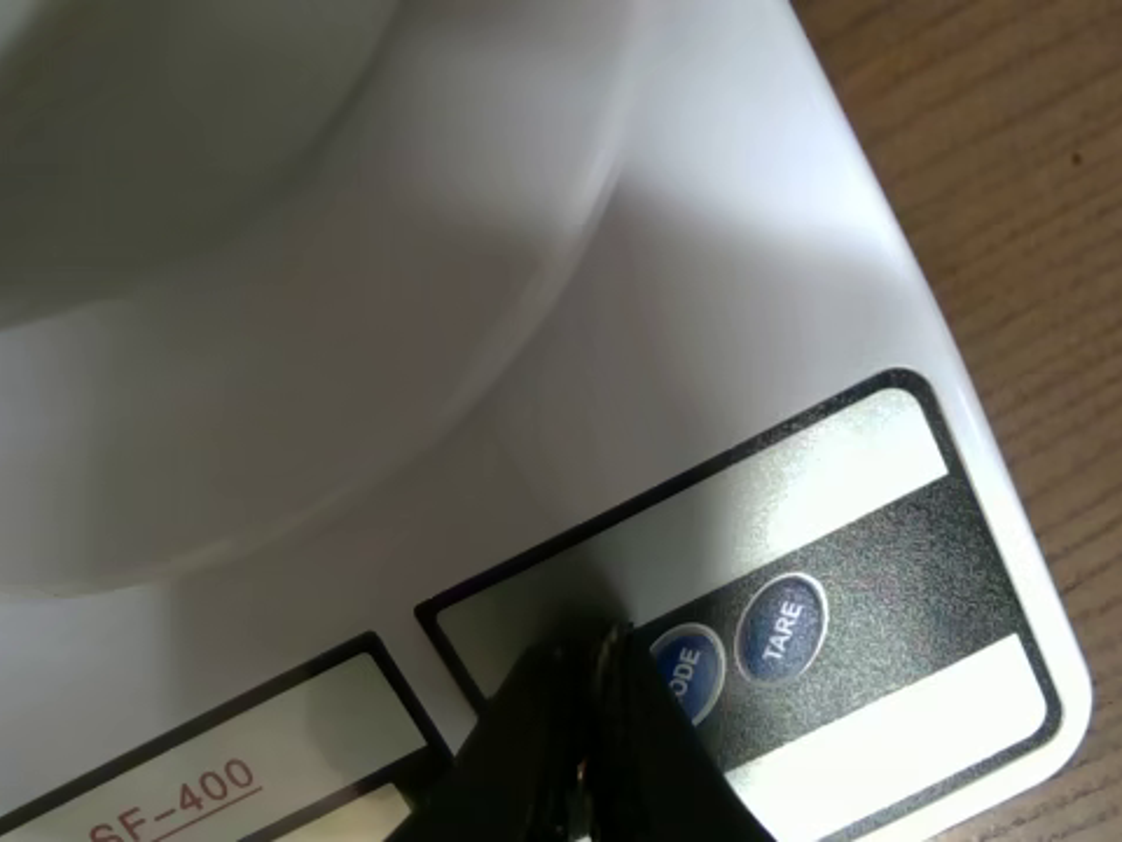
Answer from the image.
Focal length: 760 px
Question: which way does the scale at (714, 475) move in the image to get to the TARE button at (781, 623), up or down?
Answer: Down.

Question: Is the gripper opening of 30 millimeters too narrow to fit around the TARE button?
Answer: No.

